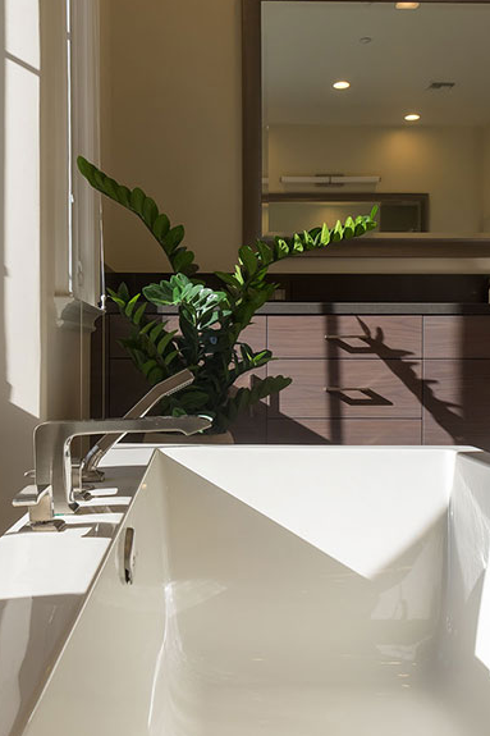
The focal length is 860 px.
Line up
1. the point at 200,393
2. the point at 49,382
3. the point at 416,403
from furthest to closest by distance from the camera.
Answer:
the point at 416,403, the point at 200,393, the point at 49,382

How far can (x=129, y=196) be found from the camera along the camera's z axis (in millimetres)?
2066

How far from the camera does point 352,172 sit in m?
3.11

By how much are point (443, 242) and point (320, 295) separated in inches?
19.3

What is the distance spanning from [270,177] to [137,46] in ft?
2.20

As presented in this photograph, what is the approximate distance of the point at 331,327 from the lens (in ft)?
8.68

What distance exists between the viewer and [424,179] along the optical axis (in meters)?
3.11

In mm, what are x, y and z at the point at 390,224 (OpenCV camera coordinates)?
(532, -522, 3123)

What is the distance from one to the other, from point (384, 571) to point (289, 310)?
1320mm

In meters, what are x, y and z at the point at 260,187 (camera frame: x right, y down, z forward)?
(0.06, -0.65, 3.09)

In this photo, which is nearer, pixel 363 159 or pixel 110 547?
pixel 110 547

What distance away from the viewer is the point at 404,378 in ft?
8.64

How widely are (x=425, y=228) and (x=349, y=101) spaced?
0.53 m

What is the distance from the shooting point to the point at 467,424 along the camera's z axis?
103 inches

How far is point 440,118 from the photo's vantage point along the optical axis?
3.12 meters

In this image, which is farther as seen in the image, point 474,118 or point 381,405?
point 474,118

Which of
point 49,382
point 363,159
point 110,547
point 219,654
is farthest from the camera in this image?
point 363,159

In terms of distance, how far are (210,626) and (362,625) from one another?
25 cm

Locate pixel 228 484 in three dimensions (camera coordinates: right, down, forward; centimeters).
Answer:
(-3, 21, 151)

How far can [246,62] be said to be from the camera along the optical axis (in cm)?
310

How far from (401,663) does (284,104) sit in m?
2.26

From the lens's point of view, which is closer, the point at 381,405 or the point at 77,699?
the point at 77,699

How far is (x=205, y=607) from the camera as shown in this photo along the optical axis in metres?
1.42
